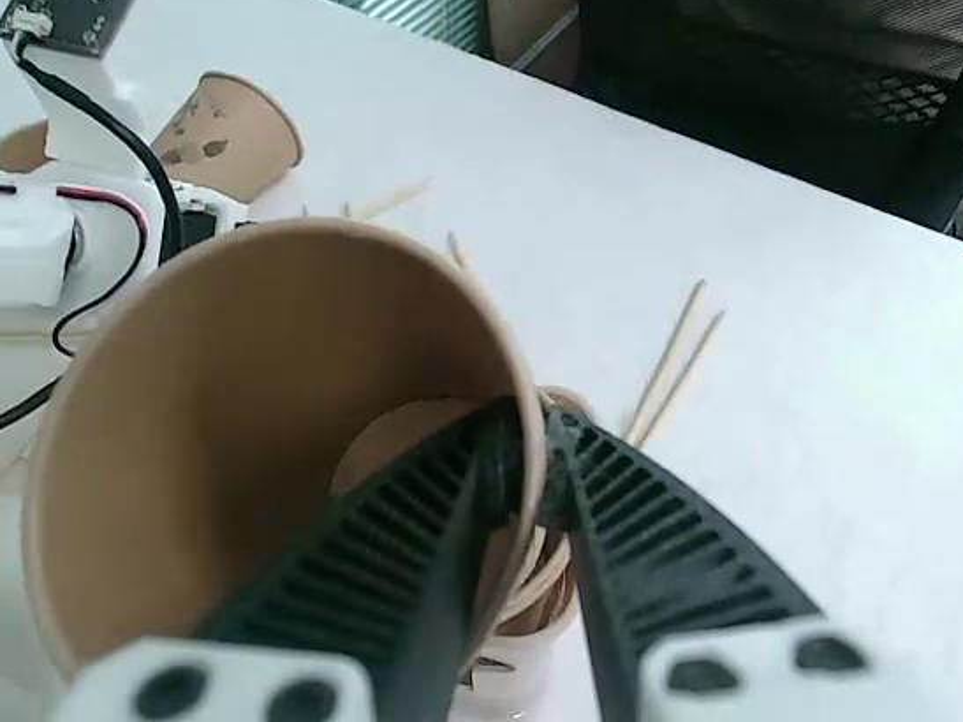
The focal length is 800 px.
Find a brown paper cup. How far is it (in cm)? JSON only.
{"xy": [233, 141], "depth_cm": 44.7}
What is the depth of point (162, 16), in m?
0.614
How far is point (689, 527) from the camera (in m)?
0.101
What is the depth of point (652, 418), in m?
0.424
